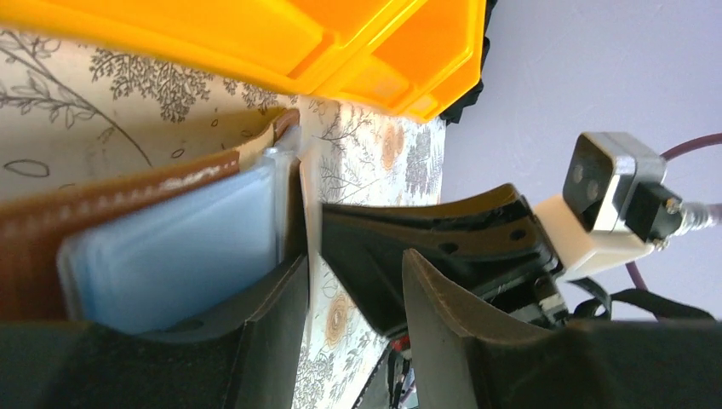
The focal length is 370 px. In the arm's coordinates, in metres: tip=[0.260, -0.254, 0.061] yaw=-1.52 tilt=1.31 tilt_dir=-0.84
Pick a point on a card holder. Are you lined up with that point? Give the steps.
Card holder: at (43, 217)
Where the gripper would land, going straight down: (246, 240)
Gap right in the image ≈ -0.081 m
Gap up in the image ≈ 0.030 m
Image right, in the arm's axes = (cos(yaw), sin(yaw)) = (cos(-1.52), sin(-1.52)) = (0.051, -0.999)
Image up, in the arm's axes = (-sin(yaw), cos(yaw)) = (0.999, 0.051)
Move = gap right × image right + gap up × image up = -0.081 × (0.051, -0.999) + 0.030 × (0.999, 0.051) = (0.026, 0.082) m
Goal = tip + move = (0.260, -0.254) + (0.026, 0.082) = (0.286, -0.172) m
Distance to move = √(0.026² + 0.082²) = 0.086 m
Lined up (within 0.02 m)? 0.086 ≥ 0.02, so no
